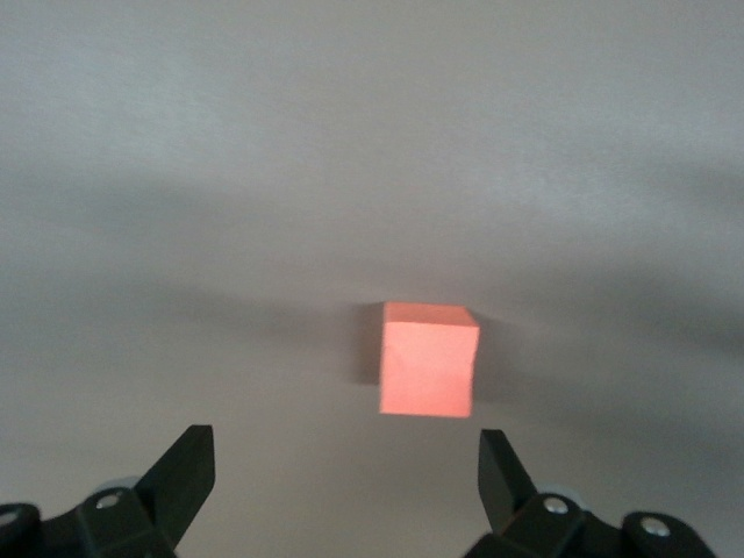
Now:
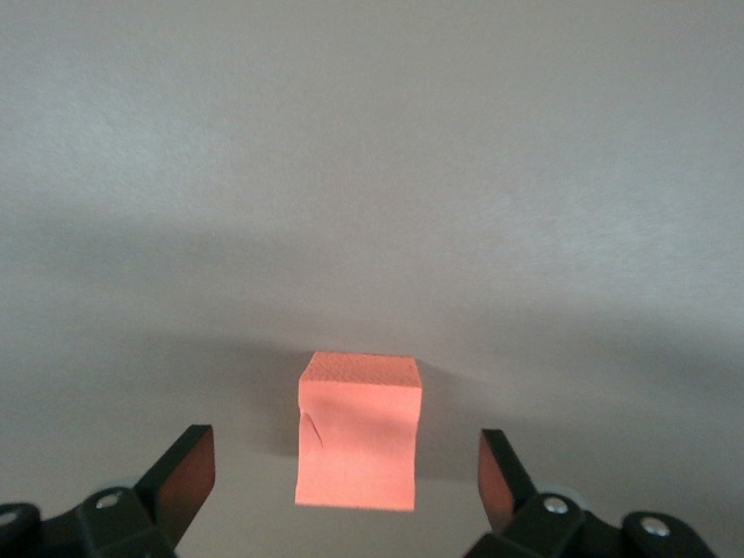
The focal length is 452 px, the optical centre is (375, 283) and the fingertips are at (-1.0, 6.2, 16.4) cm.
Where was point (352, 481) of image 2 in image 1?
[424, 397]
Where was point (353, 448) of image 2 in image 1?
[425, 373]
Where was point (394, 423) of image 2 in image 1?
[455, 354]
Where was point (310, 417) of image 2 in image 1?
[392, 350]
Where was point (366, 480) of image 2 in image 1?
[435, 396]
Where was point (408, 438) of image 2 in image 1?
[466, 365]
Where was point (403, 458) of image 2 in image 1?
[463, 380]
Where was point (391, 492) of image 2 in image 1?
[453, 404]
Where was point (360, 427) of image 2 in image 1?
[430, 358]
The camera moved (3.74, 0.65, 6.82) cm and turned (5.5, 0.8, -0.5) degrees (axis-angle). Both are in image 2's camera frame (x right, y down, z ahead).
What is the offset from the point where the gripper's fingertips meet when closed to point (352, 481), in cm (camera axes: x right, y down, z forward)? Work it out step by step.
In image 1: (424, 397)
Lens distortion: small
Without the rotation = (424, 397) rotated by (-5.5, -0.8, 0.5) degrees = (418, 445)
Parallax in x = 418 - 352 = 66 px
Pixels from centre = 418 - 375 = 43 px
Depth = (focal length * move right - pixels from centre * move ahead) / parallax = (452 * 3.74 - 43 * 6.82) / 66 = (1690.48 - 293.26) / 66 = 1397.22 / 66 = 21.2 cm
Right of the camera = (x - centre x) * depth / focal length = (352 - 375) * 21.2 / 452 = -1.1 cm
Down from the camera = (y - centre y) * depth / focal length = (481 - 283) * 21.2 / 452 = 9.3 cm
From the fingertips = (right, down, depth) - fingertips = (-1.1, 9.3, 21.2) - (-1.0, 6.2, 16.4) = (-0.1, 3.1, 4.8) cm
If I closed now, would that point be between the fingertips? no
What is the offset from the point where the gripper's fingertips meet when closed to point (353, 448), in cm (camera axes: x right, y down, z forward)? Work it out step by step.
In image 1: (425, 373)
Lens distortion: small
Without the rotation = (425, 373) rotated by (-5.5, -0.8, 0.5) degrees = (419, 419)
Parallax in x = 419 - 353 = 66 px
Pixels from centre = 419 - 375 = 44 px
Depth = (focal length * move right - pixels from centre * move ahead) / parallax = (452 * 3.74 - 44 * 6.82) / 66 = (1690.48 - 300.08) / 66 = 1390.4 / 66 = 21.1 cm
Right of the camera = (x - centre x) * depth / focal length = (353 - 375) * 21.1 / 452 = -1.0 cm
Down from the camera = (y - centre y) * depth / focal length = (448 - 283) * 21.1 / 452 = 7.7 cm
From the fingertips = (right, down, depth) - fingertips = (-1.0, 7.7, 21.1) - (-1.0, 6.2, 16.4) = (0.0, 1.5, 4.7) cm
If I closed now, would that point be between the fingertips? no
